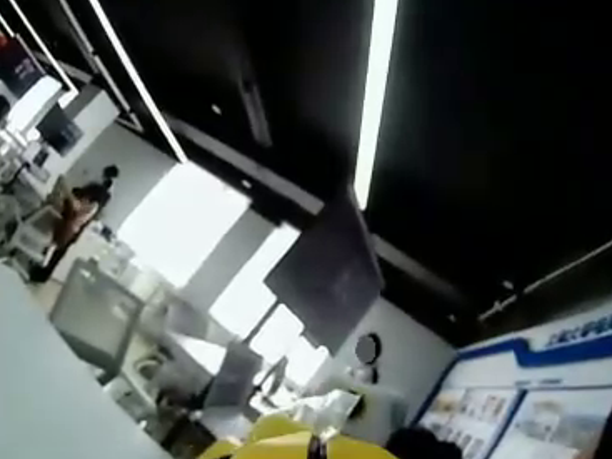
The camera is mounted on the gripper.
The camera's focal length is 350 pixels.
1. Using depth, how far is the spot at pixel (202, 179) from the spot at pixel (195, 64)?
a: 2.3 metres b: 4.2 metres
a
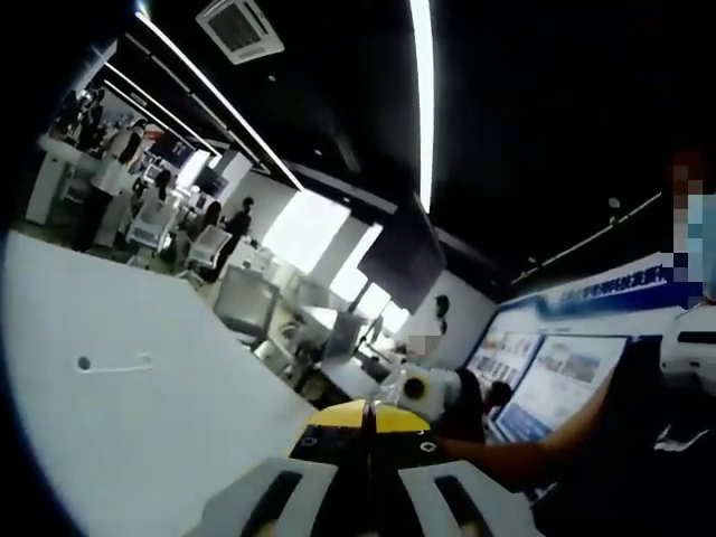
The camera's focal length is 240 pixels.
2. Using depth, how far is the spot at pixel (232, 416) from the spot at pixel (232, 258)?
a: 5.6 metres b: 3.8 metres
b
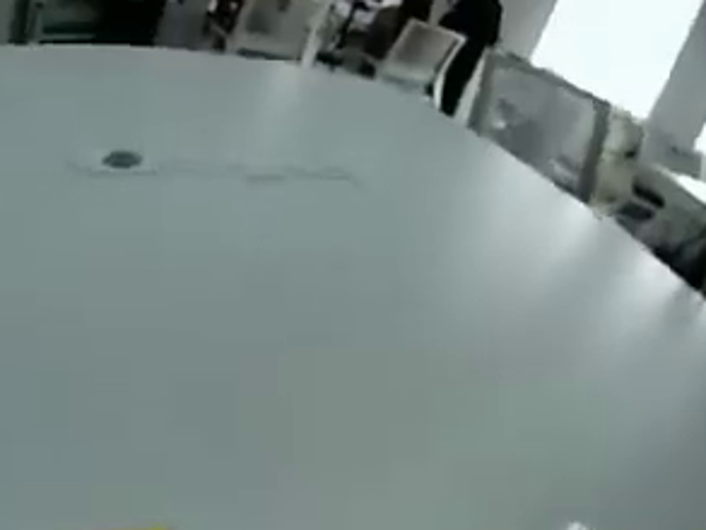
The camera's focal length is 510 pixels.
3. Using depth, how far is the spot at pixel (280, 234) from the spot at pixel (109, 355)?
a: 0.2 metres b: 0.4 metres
a
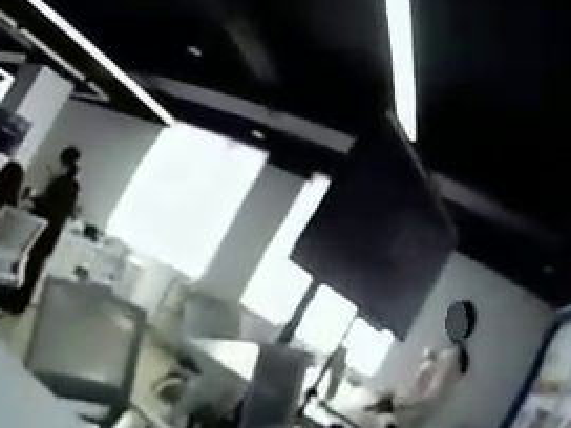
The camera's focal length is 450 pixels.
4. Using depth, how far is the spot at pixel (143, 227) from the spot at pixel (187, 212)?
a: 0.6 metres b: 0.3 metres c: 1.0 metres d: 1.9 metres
a
